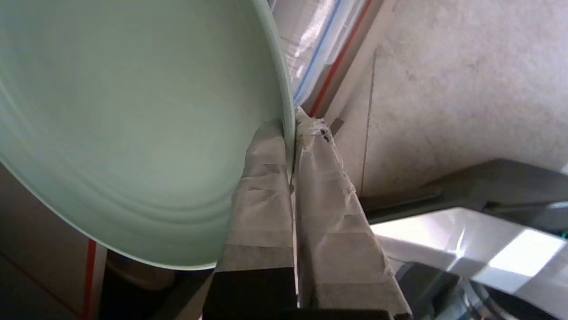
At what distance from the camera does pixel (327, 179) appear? 10.0 centimetres or so.
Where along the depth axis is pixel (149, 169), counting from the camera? 20.0 centimetres from the camera.
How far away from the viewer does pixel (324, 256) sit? Its depth is about 7.7 centimetres.
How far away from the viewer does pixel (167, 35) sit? The depth is 15.2 centimetres.
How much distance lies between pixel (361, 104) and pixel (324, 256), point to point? My estimate is 64.1 centimetres.
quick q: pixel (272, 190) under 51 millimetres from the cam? no
